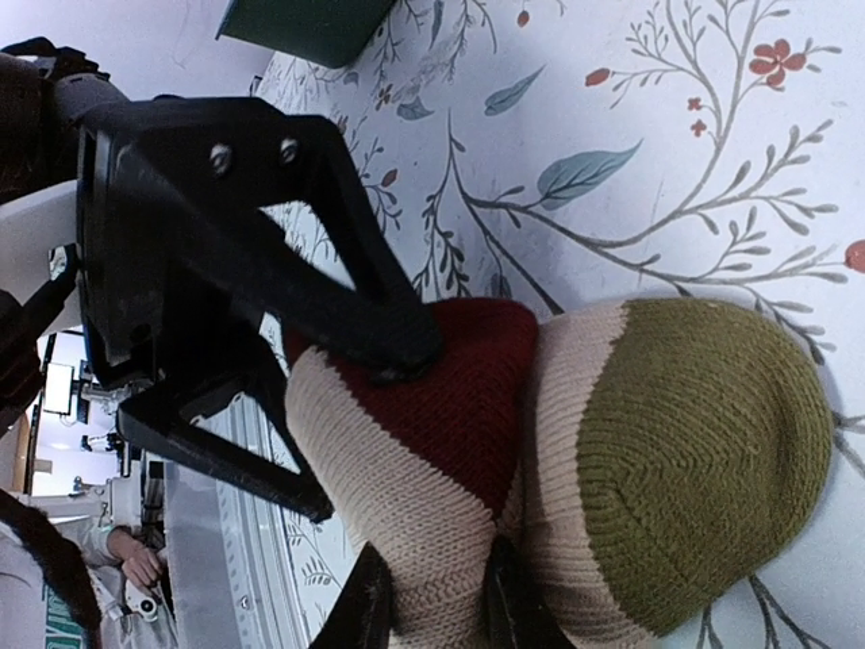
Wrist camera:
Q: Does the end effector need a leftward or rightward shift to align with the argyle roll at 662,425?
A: right
